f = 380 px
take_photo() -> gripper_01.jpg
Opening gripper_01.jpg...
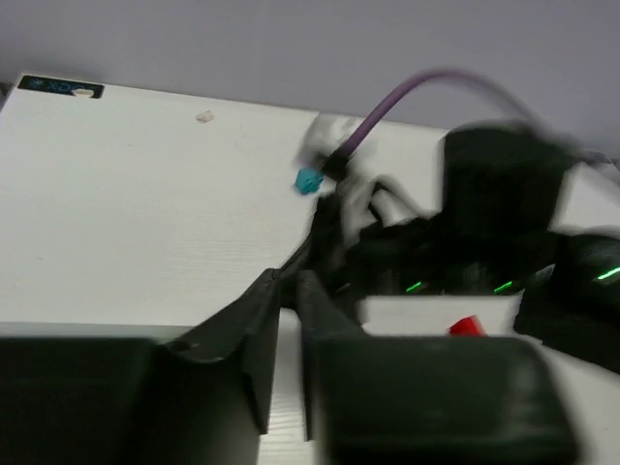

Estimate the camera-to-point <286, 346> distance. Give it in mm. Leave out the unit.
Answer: 415
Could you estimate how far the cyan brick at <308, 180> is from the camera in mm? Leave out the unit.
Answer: 533
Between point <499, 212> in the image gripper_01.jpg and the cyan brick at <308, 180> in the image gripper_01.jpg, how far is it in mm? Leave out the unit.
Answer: 335
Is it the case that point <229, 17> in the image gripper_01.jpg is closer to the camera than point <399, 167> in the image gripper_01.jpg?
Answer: yes
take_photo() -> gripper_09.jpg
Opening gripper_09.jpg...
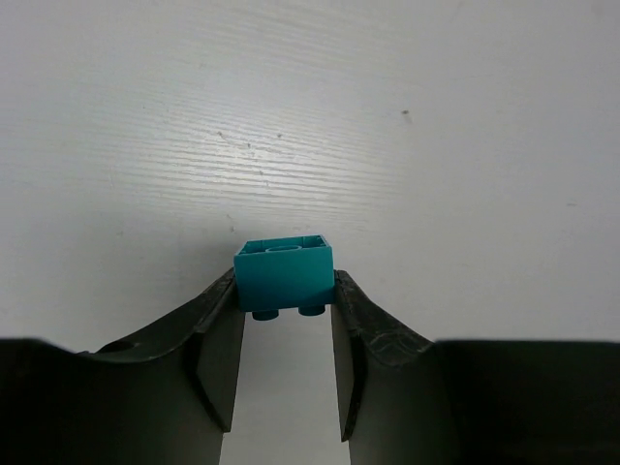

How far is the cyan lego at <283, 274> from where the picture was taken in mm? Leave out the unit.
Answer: 125
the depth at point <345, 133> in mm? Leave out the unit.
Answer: 256
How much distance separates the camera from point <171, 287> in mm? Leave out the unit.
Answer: 242
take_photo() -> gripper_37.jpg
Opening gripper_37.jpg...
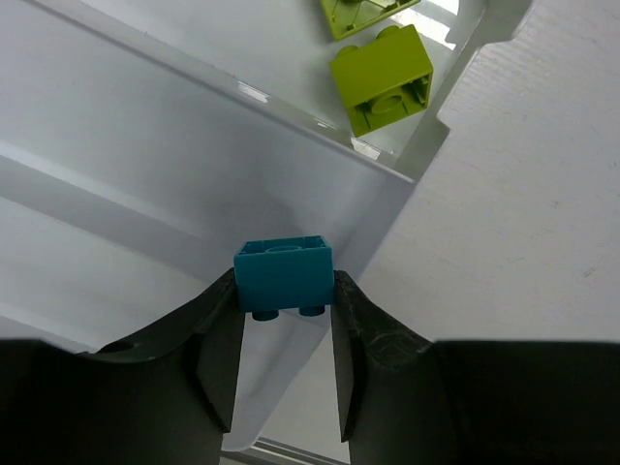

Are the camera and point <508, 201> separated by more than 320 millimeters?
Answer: no
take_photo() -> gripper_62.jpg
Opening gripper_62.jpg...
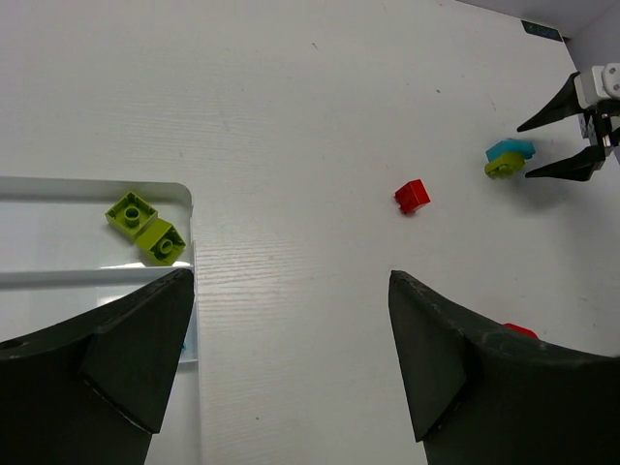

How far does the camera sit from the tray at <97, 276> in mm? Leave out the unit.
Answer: 333
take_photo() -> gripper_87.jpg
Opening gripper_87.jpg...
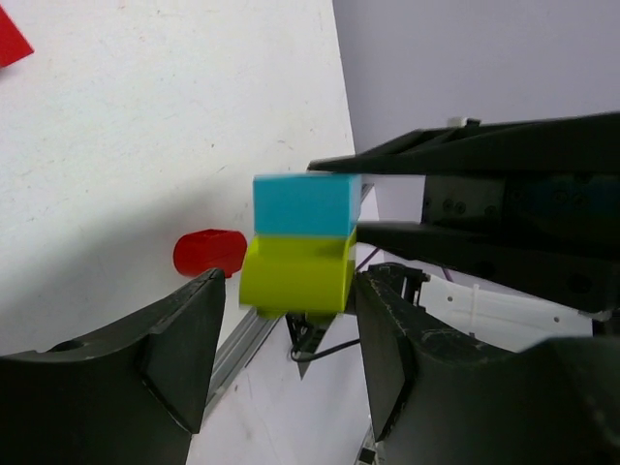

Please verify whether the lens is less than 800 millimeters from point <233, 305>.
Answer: yes
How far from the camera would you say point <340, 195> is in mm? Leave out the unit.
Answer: 121
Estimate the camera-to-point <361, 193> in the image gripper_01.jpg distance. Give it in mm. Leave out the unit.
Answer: 258
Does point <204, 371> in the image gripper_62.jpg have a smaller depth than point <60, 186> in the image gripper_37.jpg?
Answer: no
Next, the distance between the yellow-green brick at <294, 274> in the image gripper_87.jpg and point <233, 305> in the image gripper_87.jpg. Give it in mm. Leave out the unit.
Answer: 298
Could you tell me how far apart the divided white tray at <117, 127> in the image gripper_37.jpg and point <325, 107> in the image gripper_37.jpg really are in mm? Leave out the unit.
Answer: 95
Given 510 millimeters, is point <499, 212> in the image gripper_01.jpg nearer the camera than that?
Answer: yes
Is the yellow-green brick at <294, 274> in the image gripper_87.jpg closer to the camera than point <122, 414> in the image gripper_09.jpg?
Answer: no
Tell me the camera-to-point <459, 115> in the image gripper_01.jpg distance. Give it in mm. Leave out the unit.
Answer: 698
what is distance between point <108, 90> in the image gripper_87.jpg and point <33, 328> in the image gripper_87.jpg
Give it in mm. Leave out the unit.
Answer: 164
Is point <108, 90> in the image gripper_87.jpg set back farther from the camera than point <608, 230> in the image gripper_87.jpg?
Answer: yes
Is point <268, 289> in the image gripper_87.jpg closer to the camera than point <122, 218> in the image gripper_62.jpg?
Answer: yes
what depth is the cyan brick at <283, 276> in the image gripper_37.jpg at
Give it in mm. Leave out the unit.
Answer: 125
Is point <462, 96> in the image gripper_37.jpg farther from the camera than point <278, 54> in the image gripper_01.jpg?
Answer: no
